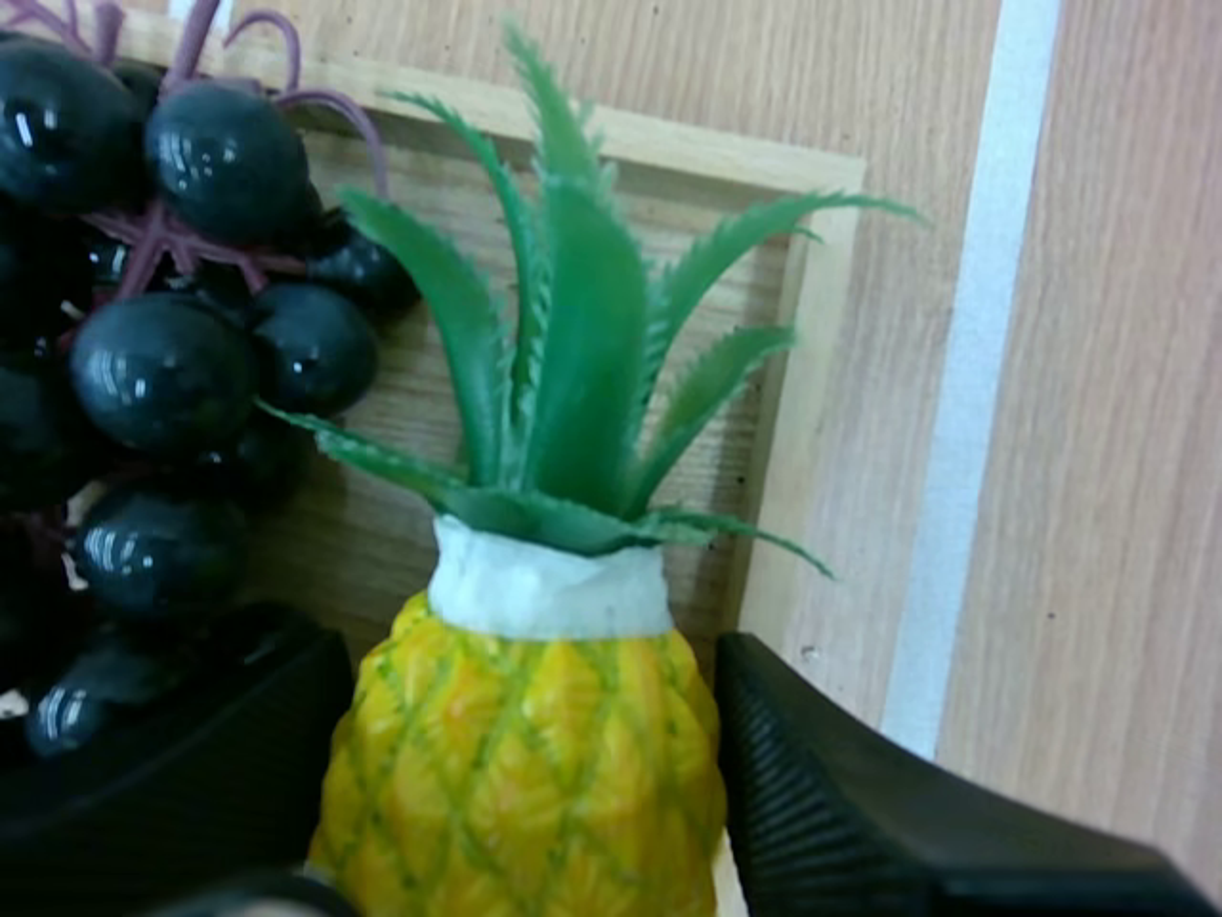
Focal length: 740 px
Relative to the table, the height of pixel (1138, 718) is zero centimetres.
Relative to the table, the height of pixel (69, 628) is five centimetres.
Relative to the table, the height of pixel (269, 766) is five centimetres.
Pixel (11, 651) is five centimetres above the table.
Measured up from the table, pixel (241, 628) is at four centimetres.
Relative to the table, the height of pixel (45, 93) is five centimetres.
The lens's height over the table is fifteen centimetres.
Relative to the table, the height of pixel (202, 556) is five centimetres.
